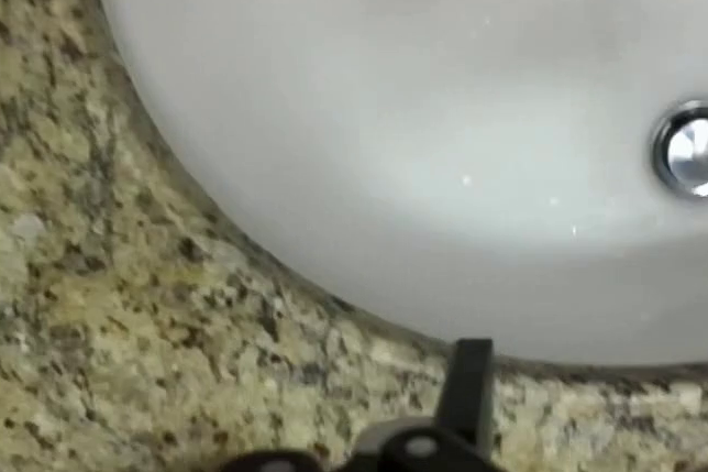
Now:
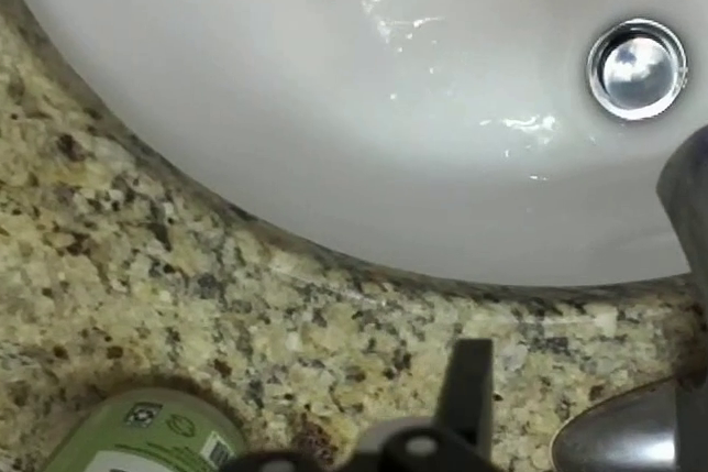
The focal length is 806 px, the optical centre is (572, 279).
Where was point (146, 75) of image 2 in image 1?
[261, 180]
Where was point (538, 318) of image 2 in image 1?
[624, 398]
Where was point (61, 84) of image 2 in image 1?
[183, 192]
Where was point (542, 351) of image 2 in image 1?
[629, 429]
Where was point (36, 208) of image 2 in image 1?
[155, 305]
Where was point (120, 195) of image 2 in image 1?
[233, 292]
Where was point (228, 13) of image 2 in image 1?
[338, 122]
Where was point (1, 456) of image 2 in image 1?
out of view
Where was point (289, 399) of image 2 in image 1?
out of view
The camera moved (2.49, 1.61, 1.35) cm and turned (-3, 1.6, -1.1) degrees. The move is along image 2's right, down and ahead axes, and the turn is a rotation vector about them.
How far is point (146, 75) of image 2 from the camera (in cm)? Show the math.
In image 1: (261, 180)
Lens distortion: small
Without the rotation = (261, 180) rotated by (3, -1.6, 1.1) degrees = (235, 129)
Parallax in x = 235 - 146 = 89 px
Pixels from centre = 235 - 572 = -337 px
Depth = (focal length × move right - pixels from centre × move ahead) / parallax = (806 × 2.49 - (-337) × 1.35) / 89 = (2006.94 - (-454.95)) / 89 = 2461.89 / 89 = 27.7 cm
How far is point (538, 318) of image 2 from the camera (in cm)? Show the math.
In image 1: (624, 398)
Lens distortion: small
Without the rotation = (624, 398) rotated by (3, -1.6, 1.1) degrees = (599, 356)
Parallax in x = 599 - 538 = 61 px
Pixels from centre = 599 - 572 = 27 px
Depth = (focal length × move right - pixels from centre × move ahead) / parallax = (806 × 2.49 - 27 × 1.35) / 61 = (2006.94 - 36.45) / 61 = 1970.49 / 61 = 32.3 cm
